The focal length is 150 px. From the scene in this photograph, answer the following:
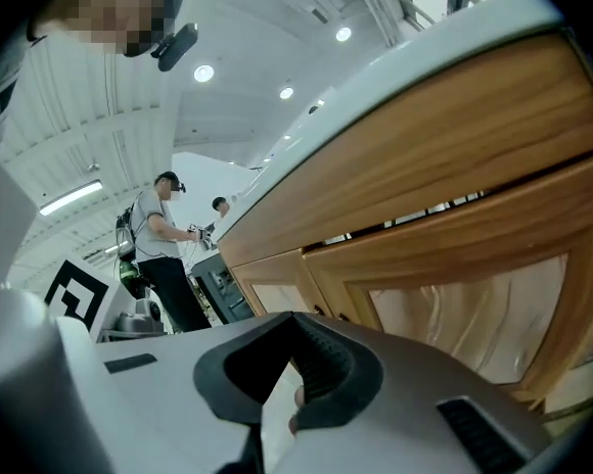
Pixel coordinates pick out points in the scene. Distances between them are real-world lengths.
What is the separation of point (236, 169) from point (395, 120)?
5.091 meters

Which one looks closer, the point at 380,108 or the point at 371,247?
the point at 380,108

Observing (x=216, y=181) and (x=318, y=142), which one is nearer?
(x=318, y=142)

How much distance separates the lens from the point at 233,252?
1.007 ft

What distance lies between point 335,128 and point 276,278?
207 millimetres

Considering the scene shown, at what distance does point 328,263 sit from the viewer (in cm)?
14.5

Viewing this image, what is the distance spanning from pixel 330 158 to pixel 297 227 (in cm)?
7.5

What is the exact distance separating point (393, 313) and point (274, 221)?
0.156 metres

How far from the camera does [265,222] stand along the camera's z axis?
18.9 centimetres

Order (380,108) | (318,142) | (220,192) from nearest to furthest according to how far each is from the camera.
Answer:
(380,108)
(318,142)
(220,192)

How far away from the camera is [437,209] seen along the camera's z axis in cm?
7.4

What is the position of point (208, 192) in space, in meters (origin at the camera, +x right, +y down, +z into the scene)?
(-2.169, -1.098, 3.419)

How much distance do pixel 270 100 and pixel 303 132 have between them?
22.662 ft

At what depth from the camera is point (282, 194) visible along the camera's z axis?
0.151m

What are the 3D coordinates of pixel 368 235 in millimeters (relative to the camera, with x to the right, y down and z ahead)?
(55, -1, 112)

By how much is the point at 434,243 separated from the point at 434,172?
4.4 cm

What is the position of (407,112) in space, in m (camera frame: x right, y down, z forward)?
(0.062, -0.070, 0.062)

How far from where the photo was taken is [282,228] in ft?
0.565

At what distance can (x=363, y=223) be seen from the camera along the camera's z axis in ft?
0.359

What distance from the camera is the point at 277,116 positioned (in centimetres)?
559.0

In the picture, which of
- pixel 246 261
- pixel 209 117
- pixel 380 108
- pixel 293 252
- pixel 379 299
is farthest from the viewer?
pixel 209 117

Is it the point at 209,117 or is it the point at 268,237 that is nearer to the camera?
the point at 268,237

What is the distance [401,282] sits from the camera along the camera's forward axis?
0.104 m
